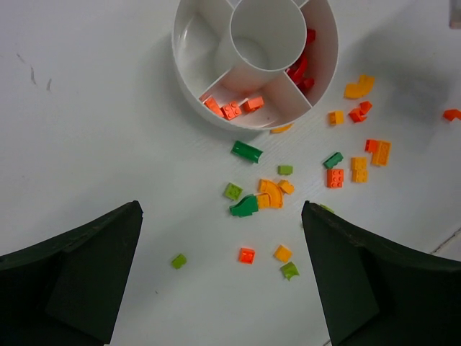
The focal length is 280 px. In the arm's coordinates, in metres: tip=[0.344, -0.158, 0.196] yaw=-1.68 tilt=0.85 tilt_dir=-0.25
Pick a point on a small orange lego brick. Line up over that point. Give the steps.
Small orange lego brick: at (335, 176)
Going straight down, the gripper lands at: (201, 184)
Offset right in the picture: about 0.167 m
Offset up in the picture: about 0.007 m
Picture right, in the arm's axes = (cos(yaw), sin(yaw)) = (cos(-1.68), sin(-1.68)) = (-0.109, -0.994)
Picture up, in the arm's axes = (-sin(yaw), cos(yaw)) = (0.994, -0.109)
Move = offset right * picture right + offset up * picture up = 0.167 * (-0.109, -0.994) + 0.007 * (0.994, -0.109) = (-0.011, -0.167) m
New position = tip + move = (0.344, -0.158) + (-0.011, -0.167) = (0.333, -0.325) m
Distance to move = sqrt((-0.011)^2 + (-0.167)^2) = 0.167 m
Lined up before the move (within 0.02 m)? 0.167 >= 0.02, so no
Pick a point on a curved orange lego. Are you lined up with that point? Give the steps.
Curved orange lego: at (268, 187)
Going straight down, the gripper lands at: (201, 184)
Offset right in the picture: about 0.081 m
Offset up in the picture: about -0.005 m
Picture right, in the arm's axes = (cos(yaw), sin(yaw)) = (cos(-1.68), sin(-1.68)) = (-0.109, -0.994)
Picture up, in the arm's axes = (-sin(yaw), cos(yaw)) = (0.994, -0.109)
Move = offset right * picture right + offset up * picture up = 0.081 * (-0.109, -0.994) + (-0.005) * (0.994, -0.109) = (-0.014, -0.080) m
New position = tip + move = (0.344, -0.158) + (-0.014, -0.080) = (0.330, -0.238) m
Distance to move = sqrt((-0.014)^2 + (-0.080)^2) = 0.081 m
Lined up (within 0.02 m)? 0.081 >= 0.02, so no
